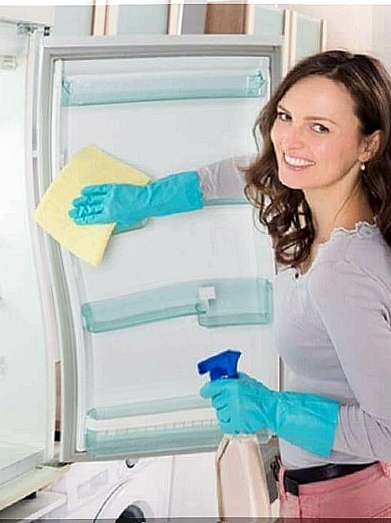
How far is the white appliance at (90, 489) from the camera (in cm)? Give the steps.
Edge pixels: (31, 502), (171, 490)
Real size ≈ 32.3 cm
Apparent size = √((171 - 31)² + (502 - 490)²) = 141 px
Focal length ≈ 970 px
Depth = focal length · real size / apparent size = 970 · 32.3 / 141 = 222.2 cm
